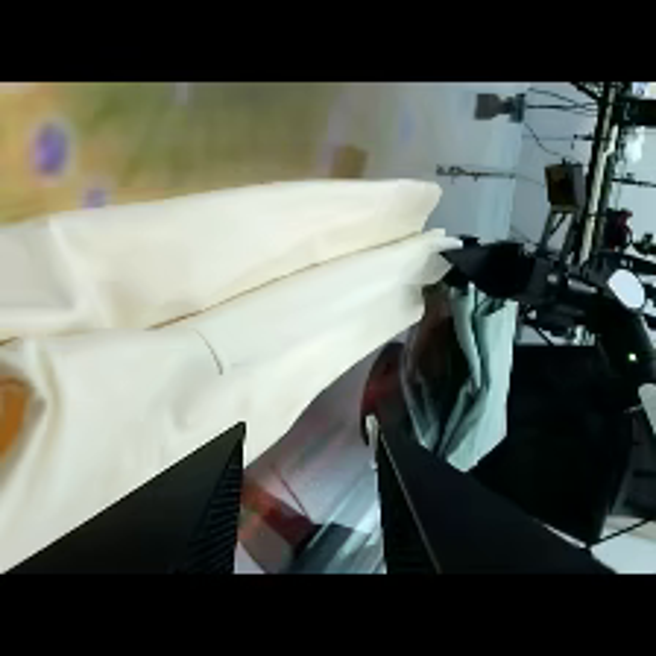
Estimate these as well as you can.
> Point column 282, row 218 vs point column 267, row 464: is the first one nearer the camera? (Y/N)
Y
> Quick one: depth of point column 229, row 200, in cm? Answer in a sentence.
That's 40.0 centimeters.
> I'd like to know the distance between point column 513, row 490 and point column 229, row 200. (in cm) Answer in a sentence.
I get 163.0 centimeters.
> Camera distance of point column 276, row 511, in cm? Answer in a sentence.
It's about 59.1 centimeters away.
> What distance is point column 513, row 490 from the camera at, in cm? Answer in a sentence.
It's about 184.3 centimeters away.
> What's the range from the camera to point column 361, row 511, in cm? Tell me briefly.
About 77.0 centimeters.
> Estimate the distance from the camera to point column 355, row 300. (in cm) Answer in a sentence.
That's 58.8 centimeters.
